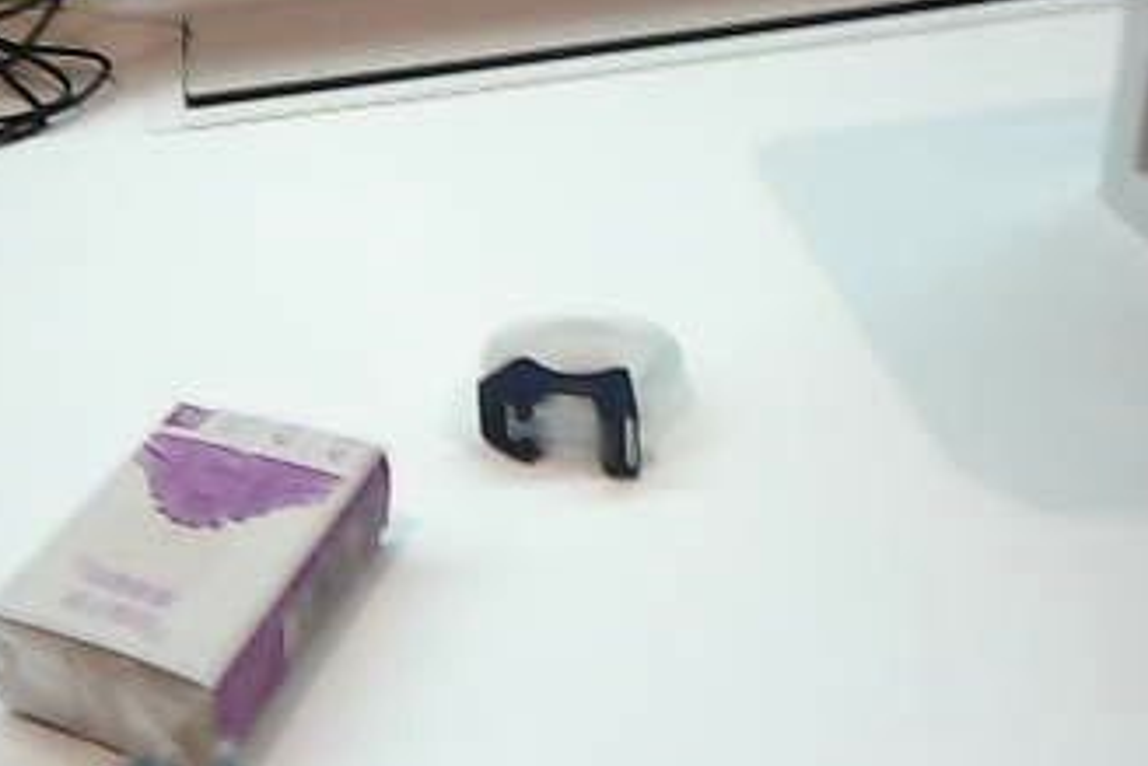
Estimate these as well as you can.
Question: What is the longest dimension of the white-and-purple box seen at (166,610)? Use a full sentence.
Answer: Tip to tip, the white-and-purple box seen at (166,610) measures about 7.7 centimetres.

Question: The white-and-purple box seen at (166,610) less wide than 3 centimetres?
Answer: No.

